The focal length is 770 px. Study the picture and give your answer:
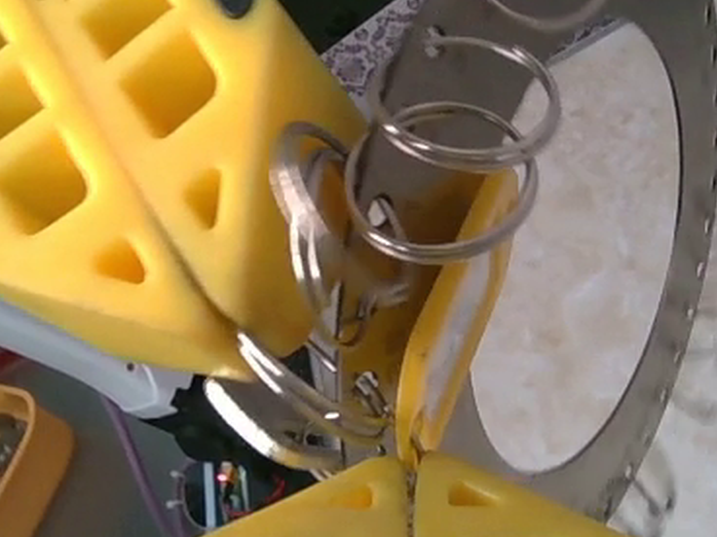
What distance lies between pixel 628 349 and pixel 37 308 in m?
0.50

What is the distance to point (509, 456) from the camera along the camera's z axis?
0.55 m

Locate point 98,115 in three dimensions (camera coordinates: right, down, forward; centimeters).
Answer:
(-3.0, -1.8, 8.9)

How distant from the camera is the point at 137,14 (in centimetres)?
9.5

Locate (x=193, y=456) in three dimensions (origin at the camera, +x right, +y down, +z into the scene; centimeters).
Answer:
(-11.9, 13.6, 57.7)

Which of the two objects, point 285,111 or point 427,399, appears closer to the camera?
point 285,111

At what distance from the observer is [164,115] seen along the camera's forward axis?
0.09 metres

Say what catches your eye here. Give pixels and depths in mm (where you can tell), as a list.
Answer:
- keyring (692,220)
- key (458,298): 109 mm
- small split rings (458,152)

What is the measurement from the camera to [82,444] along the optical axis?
0.79 meters

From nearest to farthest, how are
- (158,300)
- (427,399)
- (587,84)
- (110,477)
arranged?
(158,300)
(427,399)
(587,84)
(110,477)

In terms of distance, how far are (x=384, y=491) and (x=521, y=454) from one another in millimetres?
485

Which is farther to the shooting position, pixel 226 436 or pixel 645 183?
pixel 645 183

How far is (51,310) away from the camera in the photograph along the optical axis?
0.09 m

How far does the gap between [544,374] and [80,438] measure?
1.573ft

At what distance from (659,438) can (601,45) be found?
0.39m

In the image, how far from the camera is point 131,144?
8.7 centimetres

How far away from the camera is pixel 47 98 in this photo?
3.59 inches

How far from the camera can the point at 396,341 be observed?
4.34 inches
